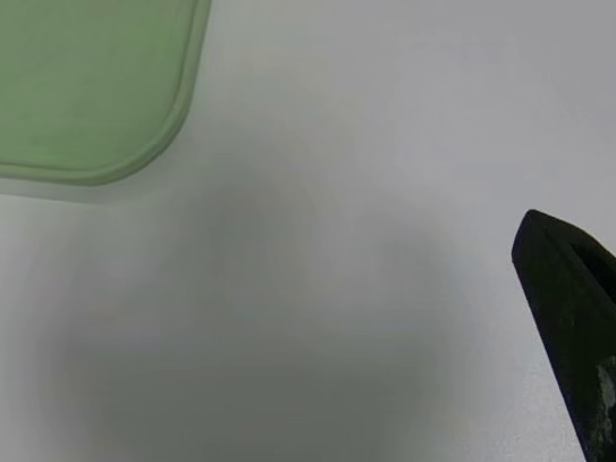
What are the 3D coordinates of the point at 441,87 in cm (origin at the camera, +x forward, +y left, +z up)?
(23.7, -3.9, 4.3)

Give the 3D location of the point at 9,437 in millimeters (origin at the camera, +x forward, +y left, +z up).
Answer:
(217, 94, -65)

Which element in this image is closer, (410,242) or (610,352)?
(610,352)

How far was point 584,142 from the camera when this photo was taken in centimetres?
22.8

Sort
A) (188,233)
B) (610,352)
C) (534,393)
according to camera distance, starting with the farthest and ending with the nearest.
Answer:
(188,233) > (534,393) > (610,352)

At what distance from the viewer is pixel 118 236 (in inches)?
9.15

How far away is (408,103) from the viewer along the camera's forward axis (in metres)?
0.236

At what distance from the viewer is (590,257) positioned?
0.108 meters

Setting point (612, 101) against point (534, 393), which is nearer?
point (534, 393)

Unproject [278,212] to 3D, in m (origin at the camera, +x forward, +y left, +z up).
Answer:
(0.230, 0.010, 0.005)

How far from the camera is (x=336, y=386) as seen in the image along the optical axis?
21.3 cm

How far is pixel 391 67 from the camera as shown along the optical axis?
0.789 ft

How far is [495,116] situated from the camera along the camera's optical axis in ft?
0.764

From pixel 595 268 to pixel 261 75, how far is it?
0.518 feet

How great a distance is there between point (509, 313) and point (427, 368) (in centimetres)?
2.7

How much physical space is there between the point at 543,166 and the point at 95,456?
15.6 centimetres

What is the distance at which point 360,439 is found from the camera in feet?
0.684

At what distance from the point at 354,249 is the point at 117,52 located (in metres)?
0.107

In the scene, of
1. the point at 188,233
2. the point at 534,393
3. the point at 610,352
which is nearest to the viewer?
the point at 610,352

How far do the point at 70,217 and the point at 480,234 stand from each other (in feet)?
0.417

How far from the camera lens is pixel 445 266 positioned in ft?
0.725

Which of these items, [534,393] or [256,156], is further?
[256,156]
